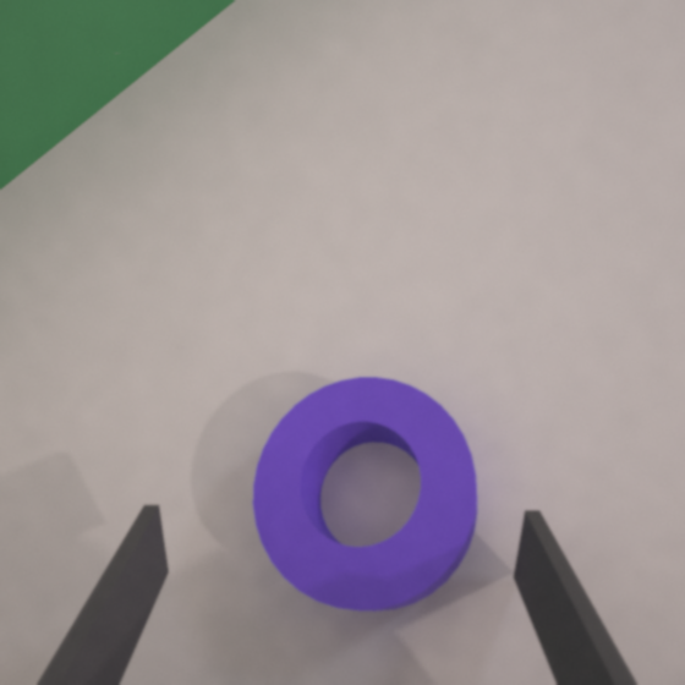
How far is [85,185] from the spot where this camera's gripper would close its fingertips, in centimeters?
23.7

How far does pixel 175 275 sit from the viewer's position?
0.206m

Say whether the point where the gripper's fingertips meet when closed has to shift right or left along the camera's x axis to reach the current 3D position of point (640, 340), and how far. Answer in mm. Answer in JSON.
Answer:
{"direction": "right", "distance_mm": 89}

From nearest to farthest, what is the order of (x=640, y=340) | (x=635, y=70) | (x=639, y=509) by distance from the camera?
(x=639, y=509) → (x=640, y=340) → (x=635, y=70)

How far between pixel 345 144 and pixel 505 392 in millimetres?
137

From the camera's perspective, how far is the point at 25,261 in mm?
238

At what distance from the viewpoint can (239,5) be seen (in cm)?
31.4

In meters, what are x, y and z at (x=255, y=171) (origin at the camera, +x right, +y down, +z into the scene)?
(-0.041, -0.081, 0.227)

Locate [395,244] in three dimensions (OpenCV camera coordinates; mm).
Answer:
(20, -38, 184)

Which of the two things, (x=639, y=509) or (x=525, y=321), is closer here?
(x=639, y=509)

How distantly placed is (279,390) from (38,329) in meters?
0.123

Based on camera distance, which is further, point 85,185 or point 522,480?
point 85,185

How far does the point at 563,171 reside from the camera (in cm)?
18.1

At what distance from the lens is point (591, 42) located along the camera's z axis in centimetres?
21.1

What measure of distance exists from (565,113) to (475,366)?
4.70 inches

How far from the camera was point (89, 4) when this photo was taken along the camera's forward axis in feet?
0.863

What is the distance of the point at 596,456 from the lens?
13.1cm

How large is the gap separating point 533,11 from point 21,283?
0.917ft

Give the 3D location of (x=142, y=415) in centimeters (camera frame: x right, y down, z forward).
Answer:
(-7.3, 2.7, 17.5)

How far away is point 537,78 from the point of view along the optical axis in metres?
0.209

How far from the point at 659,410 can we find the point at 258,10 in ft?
1.044

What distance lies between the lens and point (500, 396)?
145 mm

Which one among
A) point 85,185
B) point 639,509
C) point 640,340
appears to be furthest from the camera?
point 85,185

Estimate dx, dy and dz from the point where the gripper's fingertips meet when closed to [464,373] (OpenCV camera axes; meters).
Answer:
(0.039, -0.038, 0.035)

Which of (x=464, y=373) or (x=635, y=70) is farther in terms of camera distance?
(x=635, y=70)

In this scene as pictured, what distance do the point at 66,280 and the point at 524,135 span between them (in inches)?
8.30
